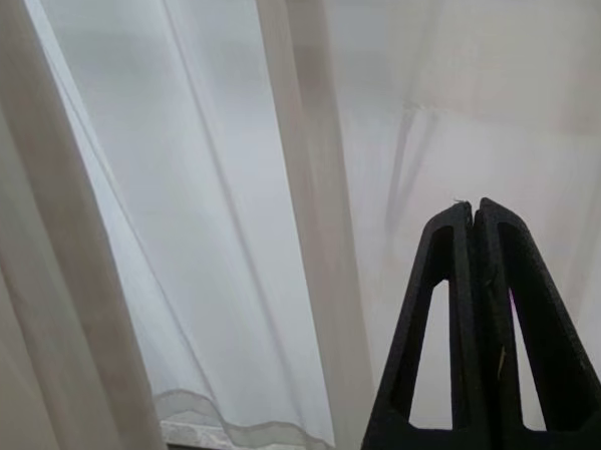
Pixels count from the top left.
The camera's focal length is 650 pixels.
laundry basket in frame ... False.
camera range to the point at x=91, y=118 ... 66.9 centimeters.
